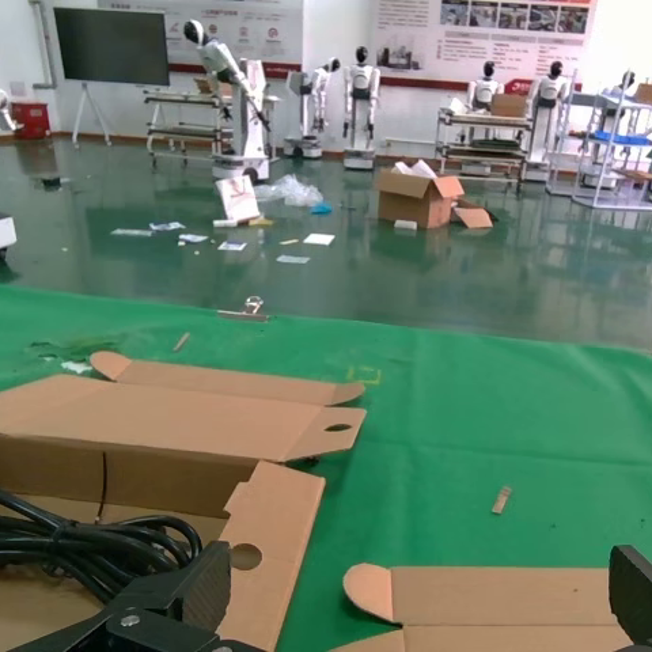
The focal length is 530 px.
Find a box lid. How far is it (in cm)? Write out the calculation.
Position in the image: (133, 372)
Opposite edges: (92, 364), (356, 397)
Span in pixels = √((356 − 92)² + (397 − 364)²) = 266 px
Real span ≈ 29.9 cm
Distance = focal length × real span / span in pixels = 530 × 29.9 / 266 = 59.6 cm
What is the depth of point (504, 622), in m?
0.334
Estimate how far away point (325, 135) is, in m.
6.020
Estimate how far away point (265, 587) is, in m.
0.291
